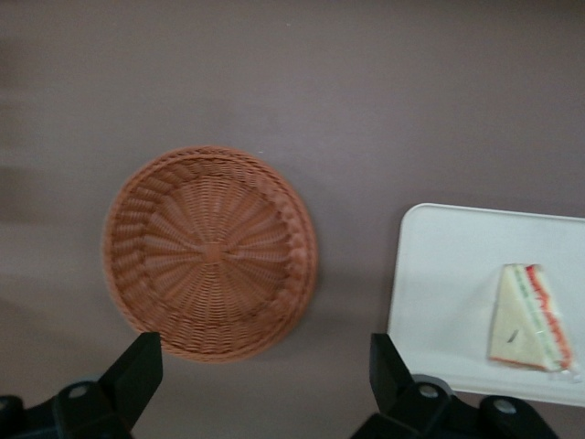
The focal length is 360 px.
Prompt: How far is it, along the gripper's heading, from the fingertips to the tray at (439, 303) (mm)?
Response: 331 millimeters

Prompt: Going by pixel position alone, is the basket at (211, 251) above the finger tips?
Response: yes

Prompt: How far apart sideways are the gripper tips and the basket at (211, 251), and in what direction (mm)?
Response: left: 106 millimeters

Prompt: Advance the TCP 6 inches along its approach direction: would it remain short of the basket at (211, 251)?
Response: yes

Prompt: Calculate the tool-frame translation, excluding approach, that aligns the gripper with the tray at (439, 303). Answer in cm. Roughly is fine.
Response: right: 22 centimeters, down: 12 centimeters

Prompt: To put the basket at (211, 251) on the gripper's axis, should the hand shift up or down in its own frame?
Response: down

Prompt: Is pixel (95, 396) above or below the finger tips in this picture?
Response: below

